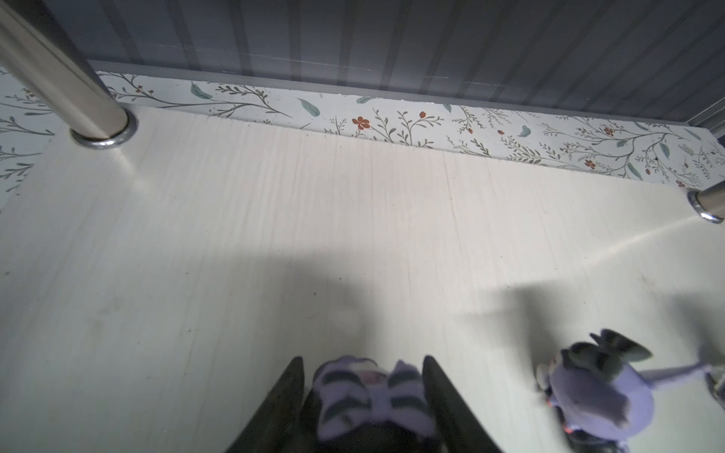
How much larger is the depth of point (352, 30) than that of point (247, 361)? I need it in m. 0.166 m
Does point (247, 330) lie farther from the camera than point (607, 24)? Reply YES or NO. NO
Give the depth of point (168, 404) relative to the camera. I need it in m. 0.100 m
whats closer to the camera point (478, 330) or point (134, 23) Point (478, 330)
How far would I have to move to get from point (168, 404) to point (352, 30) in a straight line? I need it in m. 0.326 m
